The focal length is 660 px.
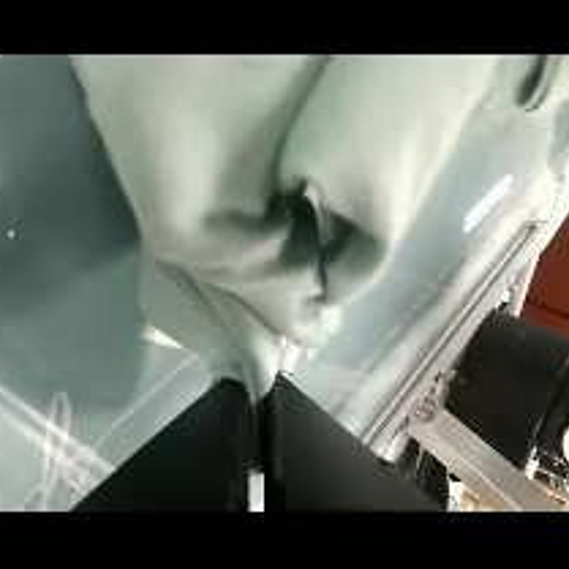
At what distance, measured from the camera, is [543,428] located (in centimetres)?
48.1

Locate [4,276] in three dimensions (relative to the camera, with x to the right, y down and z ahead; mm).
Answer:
(-60, -2, 139)

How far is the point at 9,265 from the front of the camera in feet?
0.456

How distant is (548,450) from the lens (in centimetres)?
47.4

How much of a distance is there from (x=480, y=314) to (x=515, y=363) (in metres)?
0.053

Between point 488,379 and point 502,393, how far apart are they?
0.050ft

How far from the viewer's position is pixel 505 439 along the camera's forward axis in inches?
19.00

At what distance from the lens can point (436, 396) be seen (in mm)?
490

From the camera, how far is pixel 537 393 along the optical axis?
48.8 cm

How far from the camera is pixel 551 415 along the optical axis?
482mm

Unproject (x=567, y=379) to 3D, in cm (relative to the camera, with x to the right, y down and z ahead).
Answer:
(20.9, 7.1, 48.9)

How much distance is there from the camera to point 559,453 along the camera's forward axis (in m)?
0.470

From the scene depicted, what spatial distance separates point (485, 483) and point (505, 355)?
0.417 ft

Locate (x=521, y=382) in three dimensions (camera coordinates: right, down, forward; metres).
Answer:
(0.178, 0.074, 0.497)

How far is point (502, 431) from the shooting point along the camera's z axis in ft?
1.594
